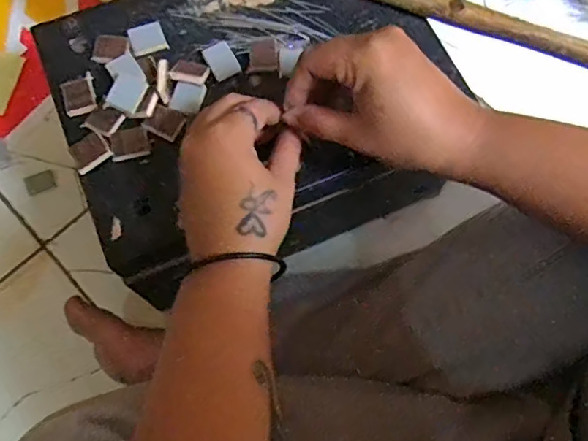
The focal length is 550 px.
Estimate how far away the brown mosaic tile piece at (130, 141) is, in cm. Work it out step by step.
Edges: (110, 147), (149, 139)
Actual size ≈ 2.7 cm
Size in the image = √((149 − 110)² + (147 − 139)²) = 40 px
Depth = focal length × actual size / size in the image = 550 × 2.7 / 40 = 37.1 cm
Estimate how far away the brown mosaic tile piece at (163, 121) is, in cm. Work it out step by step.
Edges: (144, 119), (177, 136)
Actual size ≈ 2.6 cm
Size in the image = √((177 − 144)² + (136 − 119)²) = 37 px
Depth = focal length × actual size / size in the image = 550 × 2.6 / 37 = 38.6 cm
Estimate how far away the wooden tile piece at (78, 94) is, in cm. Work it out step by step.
Edges: (75, 78), (83, 114)
Actual size ≈ 2.6 cm
Size in the image = √((83 − 75)² + (114 − 78)²) = 37 px
Depth = focal length × actual size / size in the image = 550 × 2.6 / 37 = 38.6 cm
